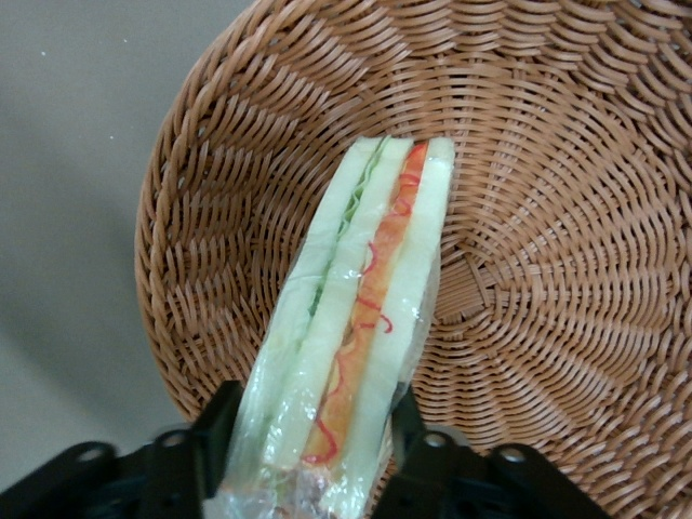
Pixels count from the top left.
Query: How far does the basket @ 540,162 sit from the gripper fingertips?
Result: About 14.4 cm
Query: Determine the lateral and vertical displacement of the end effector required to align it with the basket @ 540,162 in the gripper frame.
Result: 10.1 cm right; 9.3 cm up
